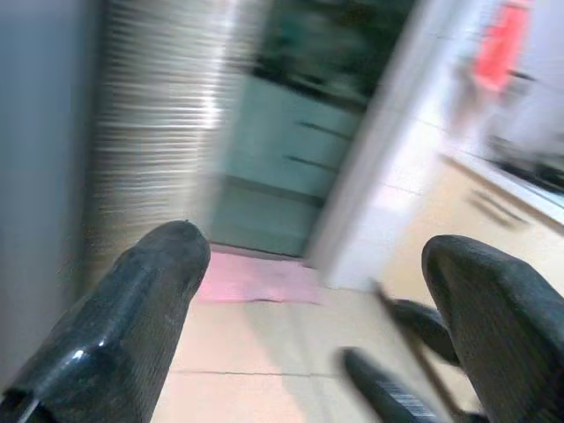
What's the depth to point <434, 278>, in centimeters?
9.5 cm
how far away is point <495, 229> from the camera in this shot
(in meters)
1.056 m
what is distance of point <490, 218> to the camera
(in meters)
1.070 m
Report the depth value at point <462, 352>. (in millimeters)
81 mm
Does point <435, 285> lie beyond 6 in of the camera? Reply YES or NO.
NO
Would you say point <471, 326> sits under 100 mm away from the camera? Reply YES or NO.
YES
